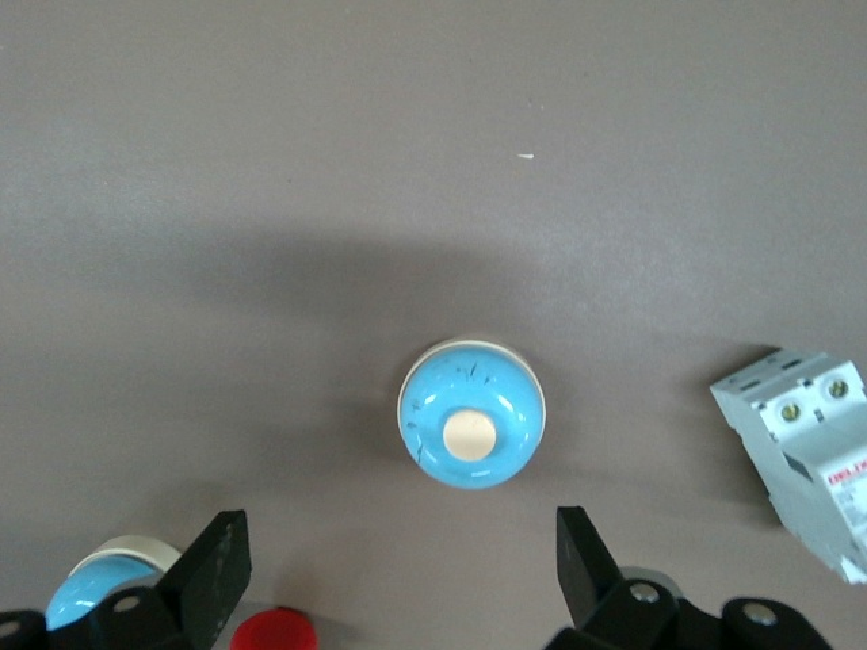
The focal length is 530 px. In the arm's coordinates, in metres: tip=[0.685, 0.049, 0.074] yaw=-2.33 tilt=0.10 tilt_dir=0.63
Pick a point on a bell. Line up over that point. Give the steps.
Bell: pixel (470, 432)
Going straight down, the gripper lands at: (419, 465)
Gap right in the picture ≈ 0.021 m
Gap up in the picture ≈ 0.017 m
Picture right, in the arm's axes = (cos(yaw), sin(yaw)) = (cos(-2.33), sin(-2.33)) = (-0.688, -0.725)
Picture up, in the arm's axes = (-sin(yaw), cos(yaw)) = (0.725, -0.688)
Move = gap right × picture right + gap up × picture up = 0.021 × (-0.688, -0.725) + 0.017 × (0.725, -0.688) = (-0.002, -0.027) m
New position = tip + move = (0.685, 0.049) + (-0.002, -0.027) = (0.683, 0.022) m
Length of the move = √((-0.002)² + (-0.027)²) = 0.027 m
Lined up before moving (within 0.02 m)? 0.027 ≥ 0.02, so no
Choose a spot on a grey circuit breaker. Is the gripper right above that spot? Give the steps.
Grey circuit breaker: pixel (808, 452)
Going straight down, the gripper lands at: (419, 465)
Gap right in the picture ≈ 0.134 m
Gap up in the picture ≈ 0.016 m
Picture right, in the arm's axes = (cos(yaw), sin(yaw)) = (cos(-2.33), sin(-2.33)) = (-0.688, -0.725)
Picture up, in the arm's axes = (-sin(yaw), cos(yaw)) = (0.725, -0.688)
Move = gap right × picture right + gap up × picture up = 0.134 × (-0.688, -0.725) + 0.016 × (0.725, -0.688) = (-0.081, -0.108) m
New position = tip + move = (0.685, 0.049) + (-0.081, -0.108) = (0.604, -0.059) m
Length of the move = √((-0.081)² + (-0.108)²) = 0.135 m
Lined up (within 0.02 m)? 0.135 ≥ 0.02, so no
